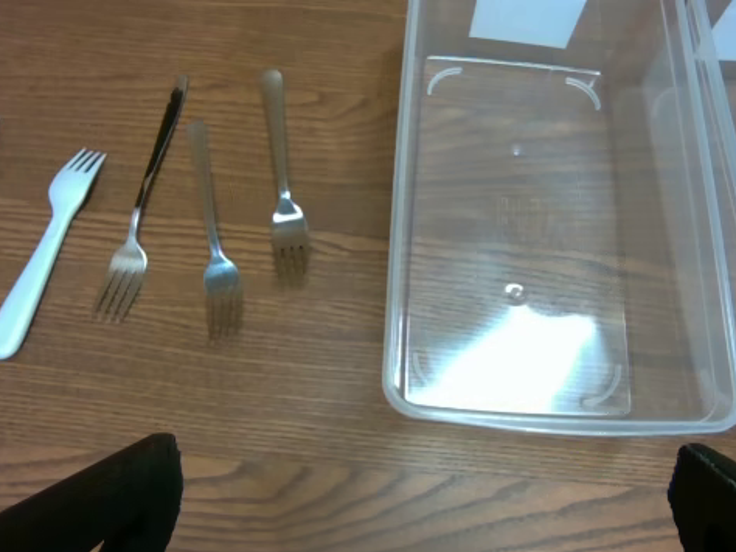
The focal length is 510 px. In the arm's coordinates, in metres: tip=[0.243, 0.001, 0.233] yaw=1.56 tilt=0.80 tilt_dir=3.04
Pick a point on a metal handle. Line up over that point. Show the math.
Metal handle: at (274, 84)
Spot straight below the gripper: (392, 457)
Offset right in the picture ~ -0.104 m
Offset up in the picture ~ 0.283 m
Picture right, in the arm's axes = (cos(yaw), sin(yaw)) = (cos(1.56), sin(1.56)) = (0.011, 1.000)
Picture up, in the arm's axes = (-sin(yaw), cos(yaw)) = (-1.000, 0.011)
Move = offset right * picture right + offset up * picture up = -0.104 * (0.011, 1.000) + 0.283 * (-1.000, 0.011) = (-0.284, -0.101) m
Target = tip + move = (0.243, 0.001) + (-0.284, -0.101) = (-0.041, -0.100) m
Length of the move = sqrt((-0.284)**2 + (-0.101)**2) = 0.301 m
Lined up before the move (within 0.02 m)? 0.301 >= 0.02, so no
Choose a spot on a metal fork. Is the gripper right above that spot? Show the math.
Metal fork: at (291, 230)
Spot straight below the gripper: (392, 457)
Offset right in the picture ~ -0.077 m
Offset up in the picture ~ 0.153 m
Picture right, in the arm's axes = (cos(yaw), sin(yaw)) = (cos(1.56), sin(1.56)) = (0.011, 1.000)
Picture up, in the arm's axes = (-sin(yaw), cos(yaw)) = (-1.000, 0.011)
Move = offset right * picture right + offset up * picture up = -0.077 * (0.011, 1.000) + 0.153 * (-1.000, 0.011) = (-0.154, -0.075) m
Target = tip + move = (0.243, 0.001) + (-0.154, -0.075) = (0.089, -0.074) m
Length of the move = sqrt((-0.154)**2 + (-0.075)**2) = 0.171 m
Lined up (within 0.02 m)? 0.171 >= 0.02, so no
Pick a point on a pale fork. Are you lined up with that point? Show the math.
Pale fork: at (221, 279)
Spot straight below the gripper: (392, 457)
Offset right in the picture ~ -0.122 m
Offset up in the picture ~ 0.116 m
Picture right, in the arm's axes = (cos(yaw), sin(yaw)) = (cos(1.56), sin(1.56)) = (0.011, 1.000)
Picture up, in the arm's axes = (-sin(yaw), cos(yaw)) = (-1.000, 0.011)
Move = offset right * picture right + offset up * picture up = -0.122 * (0.011, 1.000) + 0.116 * (-1.000, 0.011) = (-0.117, -0.121) m
Target = tip + move = (0.243, 0.001) + (-0.117, -0.121) = (0.126, -0.120) m
Length of the move = sqrt((-0.117)**2 + (-0.121)**2) = 0.168 m
Lined up (within 0.02 m)? 0.168 >= 0.02, so no
